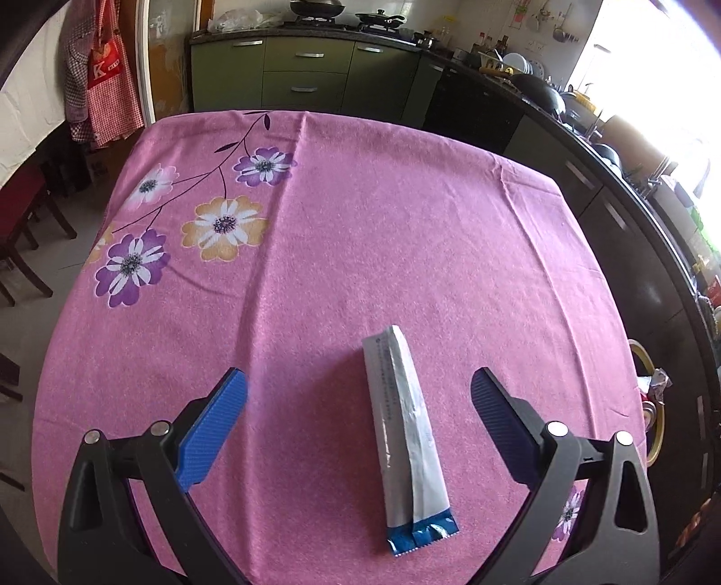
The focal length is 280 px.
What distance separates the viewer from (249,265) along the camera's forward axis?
0.18 m

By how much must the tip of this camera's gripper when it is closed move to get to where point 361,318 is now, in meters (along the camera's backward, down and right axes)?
(-0.045, -0.020, 0.002)

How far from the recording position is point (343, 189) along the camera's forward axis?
0.24m

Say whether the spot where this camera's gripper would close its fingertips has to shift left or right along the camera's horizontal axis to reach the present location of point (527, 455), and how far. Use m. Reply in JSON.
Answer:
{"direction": "right", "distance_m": 0.050}

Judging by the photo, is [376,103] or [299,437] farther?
[376,103]

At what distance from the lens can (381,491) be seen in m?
0.12

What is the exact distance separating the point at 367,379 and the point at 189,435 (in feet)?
0.35

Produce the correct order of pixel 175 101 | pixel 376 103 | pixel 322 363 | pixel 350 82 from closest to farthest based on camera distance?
pixel 322 363
pixel 175 101
pixel 350 82
pixel 376 103

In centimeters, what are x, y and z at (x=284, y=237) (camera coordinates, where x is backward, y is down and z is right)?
(-19.8, -4.3, -5.5)

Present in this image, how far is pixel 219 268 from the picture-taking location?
174 millimetres

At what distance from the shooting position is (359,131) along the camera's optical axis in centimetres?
28.3

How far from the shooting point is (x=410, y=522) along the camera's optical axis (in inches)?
4.10

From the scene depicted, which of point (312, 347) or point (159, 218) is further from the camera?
point (159, 218)

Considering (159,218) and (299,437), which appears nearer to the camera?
(299,437)

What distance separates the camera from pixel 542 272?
0.797 feet

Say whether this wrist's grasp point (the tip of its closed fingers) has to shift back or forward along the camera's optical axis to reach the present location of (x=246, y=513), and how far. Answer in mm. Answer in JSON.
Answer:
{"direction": "back", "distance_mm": 31}

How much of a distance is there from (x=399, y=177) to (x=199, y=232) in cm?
20.2

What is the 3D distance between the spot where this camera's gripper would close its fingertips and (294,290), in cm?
7.3

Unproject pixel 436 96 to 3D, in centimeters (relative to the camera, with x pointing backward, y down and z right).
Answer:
(-111.0, -101.8, 39.9)

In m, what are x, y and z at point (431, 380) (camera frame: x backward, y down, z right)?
(-0.161, 0.052, 0.045)

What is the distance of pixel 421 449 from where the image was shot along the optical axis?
0.12 meters

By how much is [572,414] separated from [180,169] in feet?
1.43

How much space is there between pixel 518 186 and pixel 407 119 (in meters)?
1.45

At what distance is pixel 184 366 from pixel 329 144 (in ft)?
0.85

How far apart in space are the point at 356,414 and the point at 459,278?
133mm

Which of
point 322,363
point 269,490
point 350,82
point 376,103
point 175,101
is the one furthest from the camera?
point 376,103

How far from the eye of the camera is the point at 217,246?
183 millimetres
